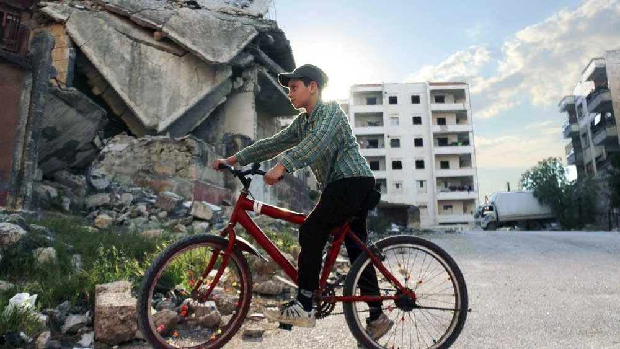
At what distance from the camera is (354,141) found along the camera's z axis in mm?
2785

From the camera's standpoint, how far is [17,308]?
2.64m

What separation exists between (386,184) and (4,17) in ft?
162

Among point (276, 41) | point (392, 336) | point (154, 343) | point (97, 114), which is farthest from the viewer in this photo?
point (276, 41)

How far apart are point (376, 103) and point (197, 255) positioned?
5516 cm

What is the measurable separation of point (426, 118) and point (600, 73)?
20.0 meters

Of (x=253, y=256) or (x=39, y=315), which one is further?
(x=253, y=256)

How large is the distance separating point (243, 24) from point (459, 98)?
47.7 m

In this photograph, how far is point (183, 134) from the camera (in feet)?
50.2

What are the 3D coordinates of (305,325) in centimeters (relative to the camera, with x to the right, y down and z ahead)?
(-3, 97, 250)

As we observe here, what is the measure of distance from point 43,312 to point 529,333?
377cm

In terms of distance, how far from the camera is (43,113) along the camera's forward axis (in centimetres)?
682

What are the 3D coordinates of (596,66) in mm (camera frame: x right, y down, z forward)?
(29104, -11036, 39562)

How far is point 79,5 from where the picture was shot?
15.2 meters

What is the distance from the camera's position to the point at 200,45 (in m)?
14.9

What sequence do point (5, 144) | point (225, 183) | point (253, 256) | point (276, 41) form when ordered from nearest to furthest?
point (253, 256) → point (5, 144) → point (225, 183) → point (276, 41)

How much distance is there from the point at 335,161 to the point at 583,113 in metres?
53.6

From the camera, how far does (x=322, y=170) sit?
2.86 meters

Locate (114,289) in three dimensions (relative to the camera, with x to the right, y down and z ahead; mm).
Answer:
(-1592, 934, 3166)

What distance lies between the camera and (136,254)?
16.0 feet

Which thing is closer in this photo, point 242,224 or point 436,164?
point 242,224

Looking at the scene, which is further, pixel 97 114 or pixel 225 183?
pixel 225 183

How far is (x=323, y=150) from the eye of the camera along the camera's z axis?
8.38 ft
